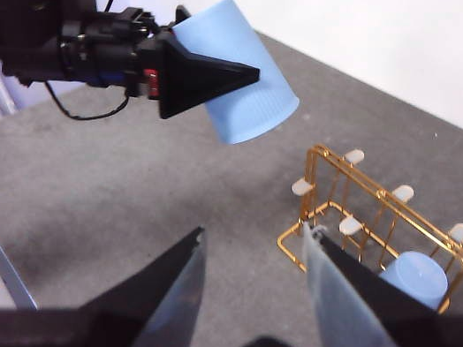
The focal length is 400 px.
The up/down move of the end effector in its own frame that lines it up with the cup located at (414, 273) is 189 millimetres down.
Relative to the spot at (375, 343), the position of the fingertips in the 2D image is higher.
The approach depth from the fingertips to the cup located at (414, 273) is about 230 millimetres.
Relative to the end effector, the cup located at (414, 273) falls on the right.
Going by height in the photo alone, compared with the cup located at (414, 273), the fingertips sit higher.
